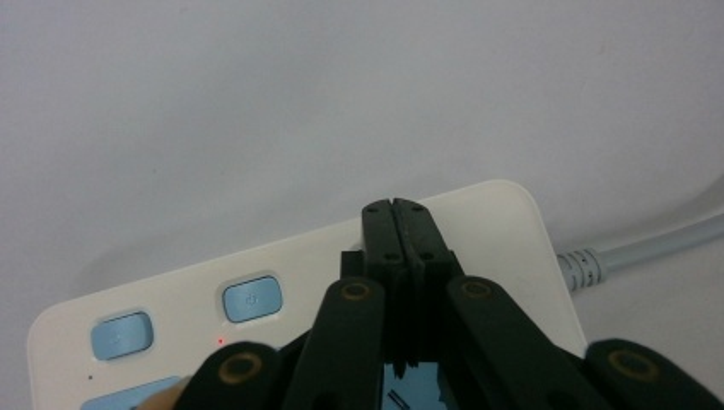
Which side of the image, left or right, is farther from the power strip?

left

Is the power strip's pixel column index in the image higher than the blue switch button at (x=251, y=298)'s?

yes

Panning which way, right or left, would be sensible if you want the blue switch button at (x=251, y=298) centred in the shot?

left

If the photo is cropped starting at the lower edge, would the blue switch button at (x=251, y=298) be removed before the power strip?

yes

